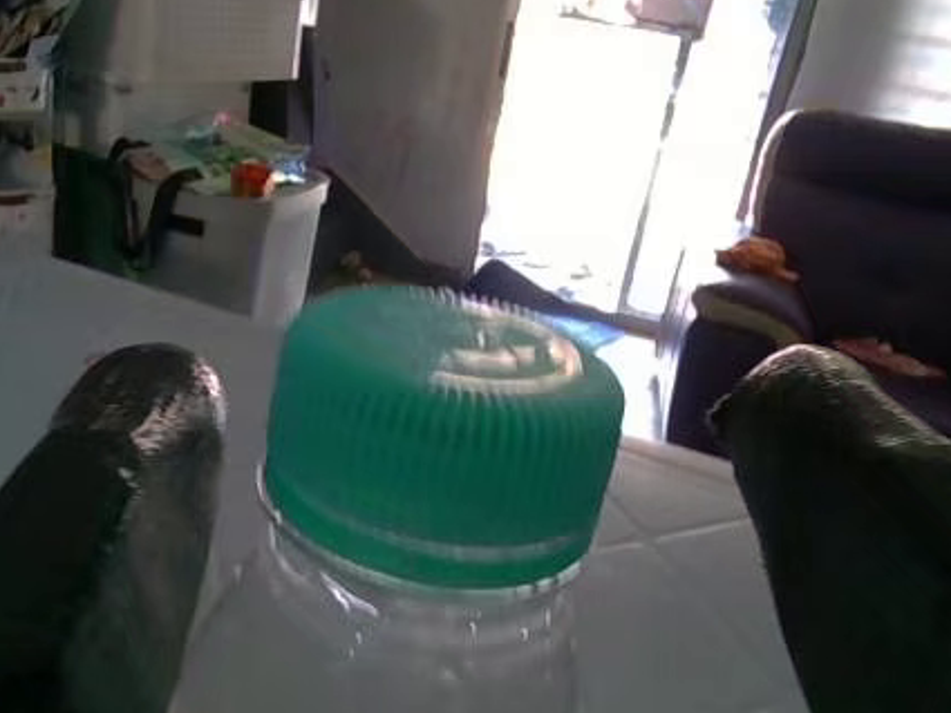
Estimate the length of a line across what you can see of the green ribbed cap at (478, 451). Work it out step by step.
Actual size ≈ 3.5 cm
Endpoints: (274, 391), (605, 488)
Size in pixels = √((605 - 274)² + (488 - 391)²) = 345 px
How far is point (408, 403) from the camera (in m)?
0.08
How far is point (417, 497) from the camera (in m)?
0.08
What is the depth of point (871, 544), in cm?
7.4
